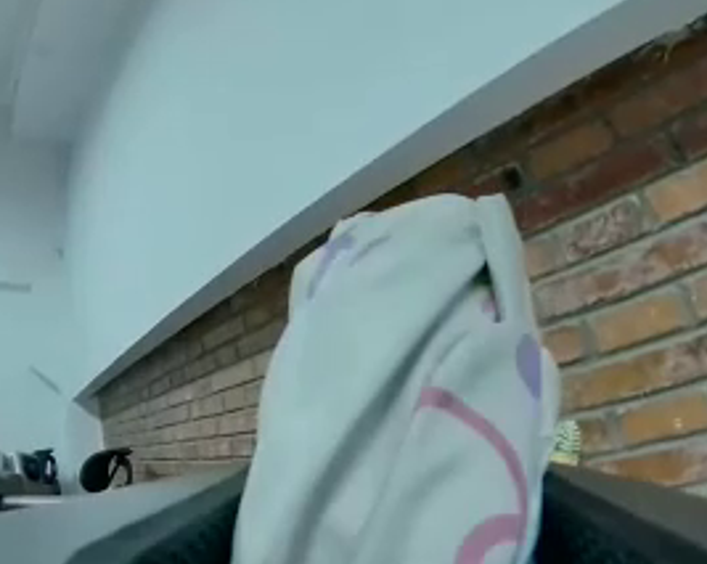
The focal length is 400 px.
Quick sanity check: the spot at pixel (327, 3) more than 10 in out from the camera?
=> yep
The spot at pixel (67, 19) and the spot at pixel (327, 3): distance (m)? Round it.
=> 1.87 m
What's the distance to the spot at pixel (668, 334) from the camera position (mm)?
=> 362 mm
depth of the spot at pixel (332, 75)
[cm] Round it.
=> 56 cm
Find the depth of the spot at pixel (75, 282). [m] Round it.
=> 1.90 m
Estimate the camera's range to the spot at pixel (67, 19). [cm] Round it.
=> 156 cm
